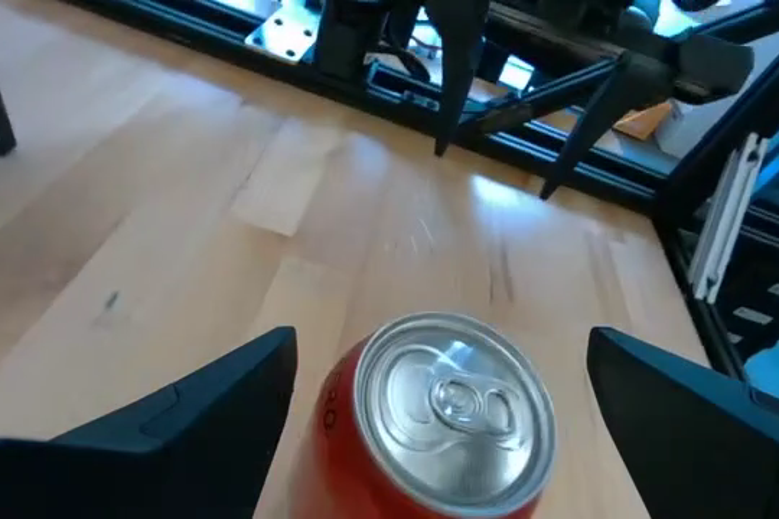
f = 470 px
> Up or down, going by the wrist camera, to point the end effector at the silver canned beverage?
down
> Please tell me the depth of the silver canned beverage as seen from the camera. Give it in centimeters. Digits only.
10.9
